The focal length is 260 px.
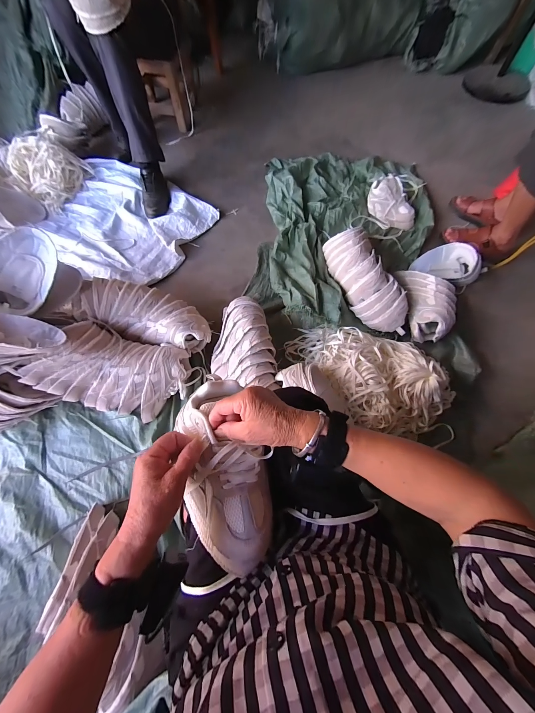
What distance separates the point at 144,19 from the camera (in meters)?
1.059

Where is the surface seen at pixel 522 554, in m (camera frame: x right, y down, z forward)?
(0.199, 0.154, 0.199)

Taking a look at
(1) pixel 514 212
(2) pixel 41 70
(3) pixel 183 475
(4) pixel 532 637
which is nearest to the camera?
(4) pixel 532 637

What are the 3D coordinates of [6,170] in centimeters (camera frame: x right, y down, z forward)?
(-113.2, -80.6, 110.6)

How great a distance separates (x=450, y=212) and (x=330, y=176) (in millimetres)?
632

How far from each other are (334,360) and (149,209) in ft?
3.378

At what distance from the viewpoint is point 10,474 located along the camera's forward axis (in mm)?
723

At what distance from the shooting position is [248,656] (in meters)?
0.196

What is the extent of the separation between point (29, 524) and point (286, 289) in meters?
0.990

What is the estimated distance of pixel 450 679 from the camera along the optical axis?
156 mm

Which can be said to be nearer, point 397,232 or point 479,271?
point 479,271

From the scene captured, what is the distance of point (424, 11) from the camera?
1.623 m

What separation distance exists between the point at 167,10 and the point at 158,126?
0.478m

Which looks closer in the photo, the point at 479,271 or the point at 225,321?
the point at 225,321

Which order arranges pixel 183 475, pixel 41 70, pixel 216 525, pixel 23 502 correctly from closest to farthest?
pixel 183 475, pixel 216 525, pixel 23 502, pixel 41 70

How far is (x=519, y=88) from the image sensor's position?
1.669 metres

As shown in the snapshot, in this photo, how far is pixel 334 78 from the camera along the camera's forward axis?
5.933 ft

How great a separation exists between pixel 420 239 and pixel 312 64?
1.606 meters

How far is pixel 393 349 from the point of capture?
2.783ft

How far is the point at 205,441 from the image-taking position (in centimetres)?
34.1

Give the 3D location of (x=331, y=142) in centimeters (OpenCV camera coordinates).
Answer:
(37.8, -127.2, 151.4)

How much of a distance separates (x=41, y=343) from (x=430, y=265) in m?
1.353

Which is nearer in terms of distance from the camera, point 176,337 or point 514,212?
point 176,337
